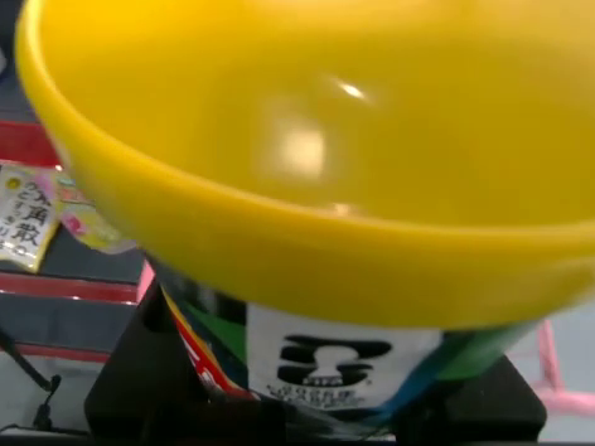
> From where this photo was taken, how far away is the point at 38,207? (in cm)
68.2 centimeters or so.
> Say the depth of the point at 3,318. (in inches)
38.6 inches or so.
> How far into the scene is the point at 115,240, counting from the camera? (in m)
0.656 meters, roughly.
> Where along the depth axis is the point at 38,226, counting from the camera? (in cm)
Roughly 67.0 centimeters from the viewpoint.
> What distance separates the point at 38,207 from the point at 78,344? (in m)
Looks like 0.467 meters.
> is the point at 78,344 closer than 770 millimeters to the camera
No.
